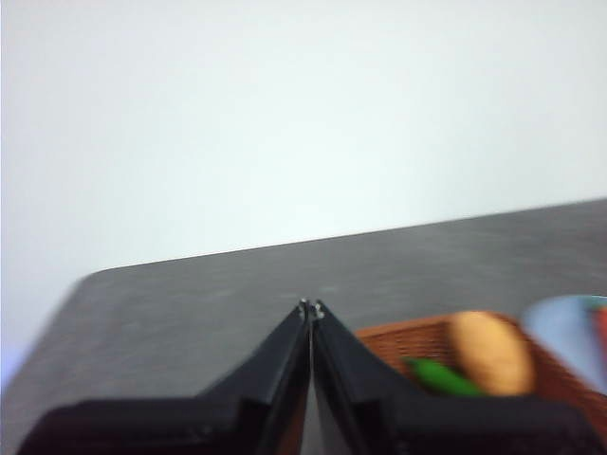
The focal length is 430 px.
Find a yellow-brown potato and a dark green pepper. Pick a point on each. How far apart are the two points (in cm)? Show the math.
Yellow-brown potato: at (488, 354), depth ≈ 42.0 cm
Dark green pepper: at (445, 378), depth ≈ 42.3 cm
Difference across the image ≈ 4.8 cm
Depth difference = 42.3 - 42.0 = 0.3 cm
Total distance = √(difference across the image² + depth difference²) = √(4.8² + 0.3²) = 4.8 cm
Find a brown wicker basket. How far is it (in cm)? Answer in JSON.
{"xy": [398, 336], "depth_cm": 47.6}
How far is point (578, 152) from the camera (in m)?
0.88
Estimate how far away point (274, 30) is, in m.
0.69
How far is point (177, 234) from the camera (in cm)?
78.9
